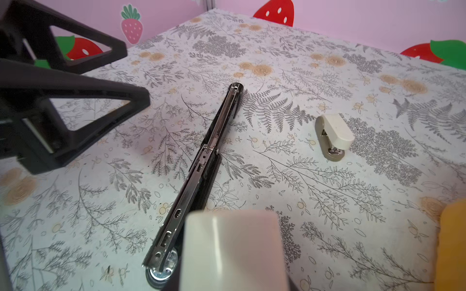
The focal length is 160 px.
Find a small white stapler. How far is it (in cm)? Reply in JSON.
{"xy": [335, 136], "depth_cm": 21.0}
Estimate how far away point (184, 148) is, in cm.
25.9
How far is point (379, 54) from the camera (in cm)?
38.1
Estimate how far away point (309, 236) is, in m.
0.18
